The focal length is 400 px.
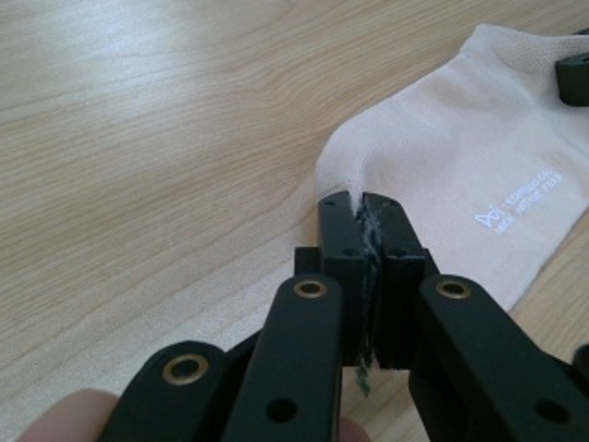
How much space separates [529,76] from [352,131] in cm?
10.9

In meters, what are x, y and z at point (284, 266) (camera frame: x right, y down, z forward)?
(-0.003, 0.014, 0.126)

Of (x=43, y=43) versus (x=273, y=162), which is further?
(x=43, y=43)

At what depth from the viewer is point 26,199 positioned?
0.129 metres

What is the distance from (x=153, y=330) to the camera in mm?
112

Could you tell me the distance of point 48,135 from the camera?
0.143 metres

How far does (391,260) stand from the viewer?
78 mm

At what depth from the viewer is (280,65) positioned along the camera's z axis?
17.5 centimetres

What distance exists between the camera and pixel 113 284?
4.63 inches

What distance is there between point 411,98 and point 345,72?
1.37 inches

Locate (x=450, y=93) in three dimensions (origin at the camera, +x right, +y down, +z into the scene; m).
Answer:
(0.065, -0.053, 0.163)

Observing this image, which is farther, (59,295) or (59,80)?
(59,80)

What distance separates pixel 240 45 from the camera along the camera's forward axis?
0.588ft

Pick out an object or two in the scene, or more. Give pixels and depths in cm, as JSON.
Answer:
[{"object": "sock", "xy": [488, 166], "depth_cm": 15.3}]

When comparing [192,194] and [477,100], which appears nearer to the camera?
[192,194]

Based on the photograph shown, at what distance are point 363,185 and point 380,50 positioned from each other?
0.333ft

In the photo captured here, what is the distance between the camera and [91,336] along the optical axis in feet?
0.361

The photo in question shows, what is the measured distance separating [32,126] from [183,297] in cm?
8.6
